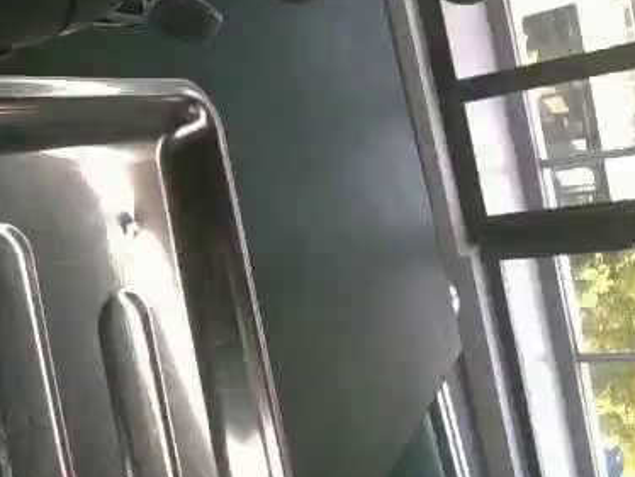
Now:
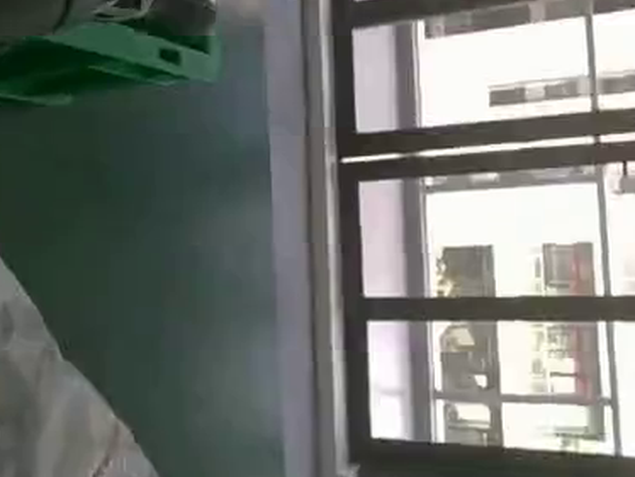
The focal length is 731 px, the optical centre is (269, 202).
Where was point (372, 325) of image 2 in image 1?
[469, 106]
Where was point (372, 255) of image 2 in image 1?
[458, 36]
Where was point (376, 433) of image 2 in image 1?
[491, 211]
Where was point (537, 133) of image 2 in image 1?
out of view
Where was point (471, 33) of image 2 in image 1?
out of view
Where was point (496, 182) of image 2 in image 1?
out of view
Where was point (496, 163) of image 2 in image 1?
out of view
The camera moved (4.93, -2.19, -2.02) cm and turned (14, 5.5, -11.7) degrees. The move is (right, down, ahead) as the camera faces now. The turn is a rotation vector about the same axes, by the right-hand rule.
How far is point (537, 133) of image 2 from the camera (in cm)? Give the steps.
Match in image 1: out of view, so can't triangulate
Depth by eye ≈ 262.3 cm
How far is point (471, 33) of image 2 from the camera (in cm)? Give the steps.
Match in image 1: out of view, so can't triangulate
Depth by eye ≈ 284.7 cm
